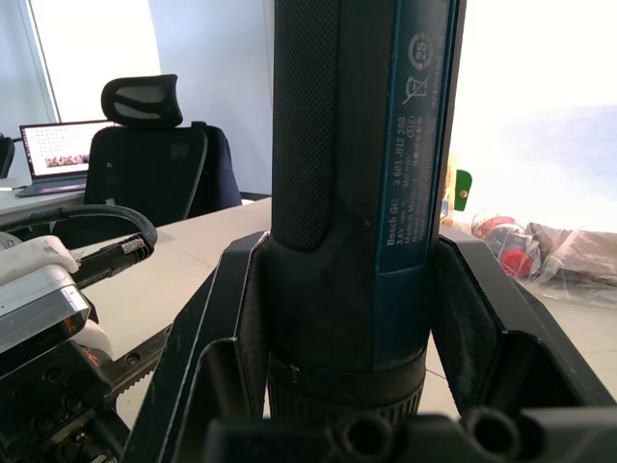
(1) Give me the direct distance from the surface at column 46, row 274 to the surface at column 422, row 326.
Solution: They're about 9.8 centimetres apart.
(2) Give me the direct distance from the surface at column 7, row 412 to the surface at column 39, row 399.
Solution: They're about 0.8 centimetres apart.
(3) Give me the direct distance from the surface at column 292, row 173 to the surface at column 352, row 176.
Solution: They're about 1.2 centimetres apart.
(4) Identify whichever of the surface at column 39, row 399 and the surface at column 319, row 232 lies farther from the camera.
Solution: Looks like the surface at column 39, row 399.
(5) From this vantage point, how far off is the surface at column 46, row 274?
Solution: The camera is 10.1 centimetres from the surface at column 46, row 274.
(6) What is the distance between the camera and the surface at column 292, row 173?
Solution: Roughly 7.3 centimetres.
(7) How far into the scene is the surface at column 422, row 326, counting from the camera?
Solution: Approximately 8.2 centimetres.
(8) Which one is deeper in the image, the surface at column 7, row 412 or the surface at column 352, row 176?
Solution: The surface at column 7, row 412 is deeper.
